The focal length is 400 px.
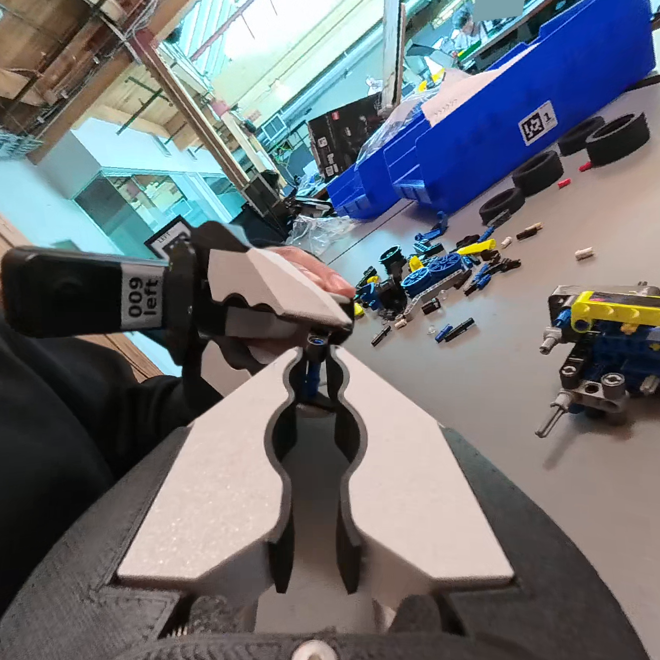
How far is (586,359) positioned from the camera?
174 millimetres

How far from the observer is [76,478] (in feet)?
0.912

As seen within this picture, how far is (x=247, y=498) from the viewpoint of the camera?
0.236ft

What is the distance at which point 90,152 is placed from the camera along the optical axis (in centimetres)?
491.2

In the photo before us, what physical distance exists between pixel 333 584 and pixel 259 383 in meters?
0.132

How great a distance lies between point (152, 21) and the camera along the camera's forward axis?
4628 millimetres

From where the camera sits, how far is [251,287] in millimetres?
180

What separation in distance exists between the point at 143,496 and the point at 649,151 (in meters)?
0.450

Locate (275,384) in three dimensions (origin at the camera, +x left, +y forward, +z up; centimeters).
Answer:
(1.5, 10.7, -1.6)

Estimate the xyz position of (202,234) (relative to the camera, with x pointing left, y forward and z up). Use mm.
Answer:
(70, 223, 48)

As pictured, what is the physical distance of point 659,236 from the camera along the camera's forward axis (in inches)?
10.29

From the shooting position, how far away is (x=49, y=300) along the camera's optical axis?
202 millimetres

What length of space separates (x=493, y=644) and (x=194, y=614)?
42 mm

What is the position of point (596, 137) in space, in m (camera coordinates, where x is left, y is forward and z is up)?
(-0.240, 0.408, 0.169)

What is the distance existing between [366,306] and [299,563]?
316 millimetres

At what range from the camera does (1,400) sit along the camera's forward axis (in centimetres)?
26.8
